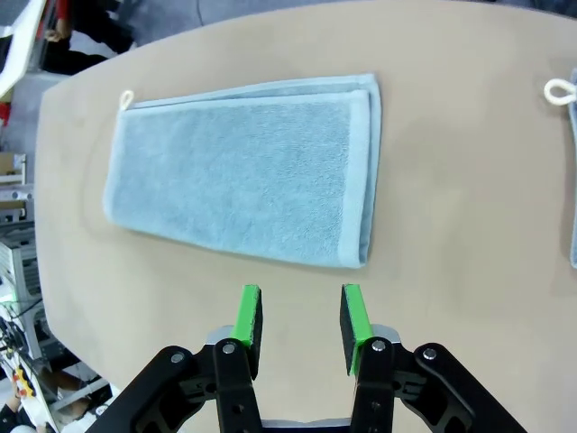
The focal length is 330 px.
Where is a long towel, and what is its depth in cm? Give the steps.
Location: (242, 170)
Opposite edges: (233, 252), (250, 86)
Size in the image = √((250 − 233)² + (252 − 86)²) = 167 px
Physical size ≈ 17.9 cm
Distance = focal length × physical size ÷ size in the image = 330 × 17.9 ÷ 167 = 35.4 cm
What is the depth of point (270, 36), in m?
0.310
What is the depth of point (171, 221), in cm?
38.4
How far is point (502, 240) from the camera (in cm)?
23.3
